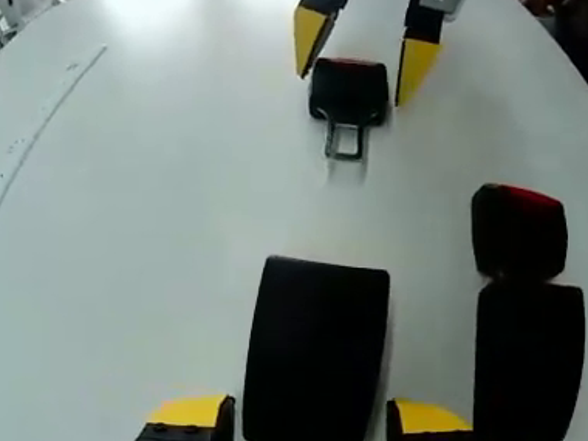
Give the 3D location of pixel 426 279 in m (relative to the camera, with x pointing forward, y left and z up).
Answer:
(0.146, -0.063, -0.028)

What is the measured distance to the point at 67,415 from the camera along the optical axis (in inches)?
4.56

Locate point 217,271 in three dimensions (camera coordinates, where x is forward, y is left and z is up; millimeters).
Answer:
(154, 37, -24)

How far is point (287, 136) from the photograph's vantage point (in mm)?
194

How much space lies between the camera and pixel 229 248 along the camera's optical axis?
0.16m

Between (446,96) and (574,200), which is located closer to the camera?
(574,200)

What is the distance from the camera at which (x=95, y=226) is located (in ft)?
0.56

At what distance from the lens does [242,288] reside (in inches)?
5.86

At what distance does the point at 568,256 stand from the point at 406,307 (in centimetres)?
11.5

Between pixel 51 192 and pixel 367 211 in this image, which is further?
pixel 51 192

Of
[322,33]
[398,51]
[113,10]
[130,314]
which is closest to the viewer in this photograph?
[130,314]

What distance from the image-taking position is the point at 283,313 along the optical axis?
0.11 meters

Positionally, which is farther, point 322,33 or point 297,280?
point 322,33

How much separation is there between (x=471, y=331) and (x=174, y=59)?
0.30 metres

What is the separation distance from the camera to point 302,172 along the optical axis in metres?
0.18

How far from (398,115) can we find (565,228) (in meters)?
0.12

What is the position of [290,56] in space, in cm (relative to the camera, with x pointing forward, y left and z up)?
(24.0, 0.4, 13.2)

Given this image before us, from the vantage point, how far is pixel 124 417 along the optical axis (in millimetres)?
118

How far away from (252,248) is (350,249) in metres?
0.05

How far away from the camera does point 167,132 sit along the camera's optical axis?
20.5 cm

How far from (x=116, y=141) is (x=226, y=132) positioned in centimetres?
8.5

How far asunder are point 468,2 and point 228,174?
388 millimetres

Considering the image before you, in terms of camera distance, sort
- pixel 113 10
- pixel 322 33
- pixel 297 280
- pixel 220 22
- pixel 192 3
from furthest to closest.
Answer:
1. pixel 113 10
2. pixel 192 3
3. pixel 220 22
4. pixel 322 33
5. pixel 297 280
